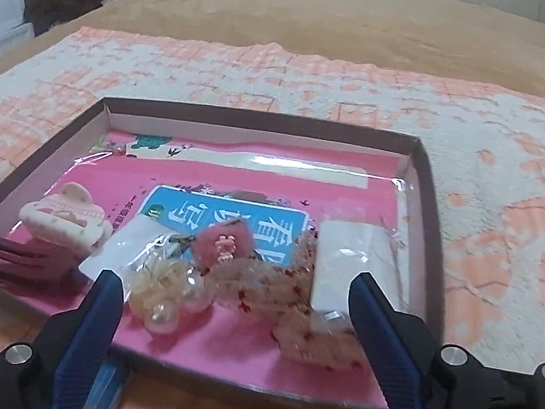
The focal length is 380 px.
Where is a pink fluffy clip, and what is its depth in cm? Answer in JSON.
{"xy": [224, 243], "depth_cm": 20.8}
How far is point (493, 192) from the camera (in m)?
0.268
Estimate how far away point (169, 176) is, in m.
0.311
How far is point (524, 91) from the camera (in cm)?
47.4
